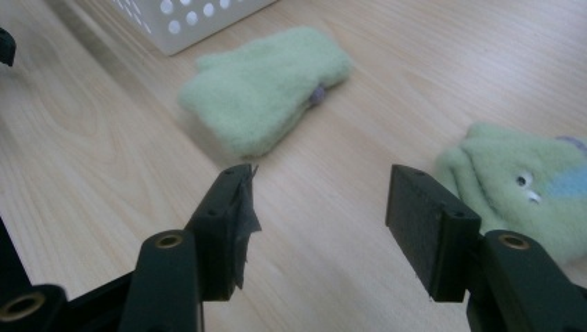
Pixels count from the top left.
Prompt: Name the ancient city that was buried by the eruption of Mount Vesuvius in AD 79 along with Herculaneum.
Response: Pompeii was buried along with Herculaneum.

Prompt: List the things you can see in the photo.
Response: Two fuzzy green fabric items, part of a white basket with holes, and black gripper jaws on a wooden surface.

Prompt: For the basket near [187, 24] and point [309, 147], whose distance to the camera is larger?
Response: basket near [187, 24]

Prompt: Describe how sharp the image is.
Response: Somewhat soft and grainy.

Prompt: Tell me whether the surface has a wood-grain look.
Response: Yes, it does.

Prompt: In this picture, how far from the camera is point [151, 93]? I need it in centimeters.
Response: 21.6

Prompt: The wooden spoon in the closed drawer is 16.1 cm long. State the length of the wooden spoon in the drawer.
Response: 16.1 cm

